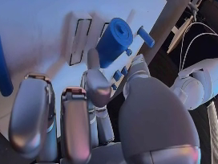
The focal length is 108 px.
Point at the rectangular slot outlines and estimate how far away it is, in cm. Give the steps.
Position in the image: (81, 41)
Edge pixels: (74, 64), (85, 18)
Size in the image = √((85 − 74)² + (64 − 18)²) = 47 px
Actual size ≈ 5.4 cm
Distance = focal length × actual size / size in the image = 108 × 5.4 / 47 = 12.4 cm
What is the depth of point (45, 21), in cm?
8.2
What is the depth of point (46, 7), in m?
0.075
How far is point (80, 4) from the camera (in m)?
0.100
